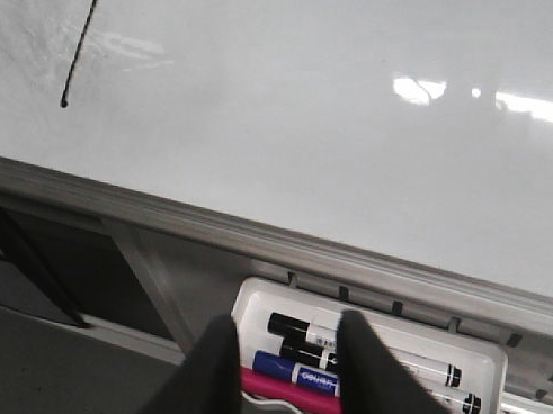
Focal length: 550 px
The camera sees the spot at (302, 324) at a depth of 42cm.
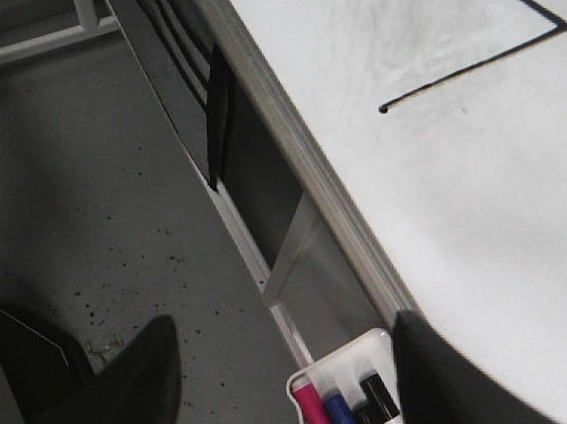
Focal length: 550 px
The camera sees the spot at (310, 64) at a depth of 29cm.
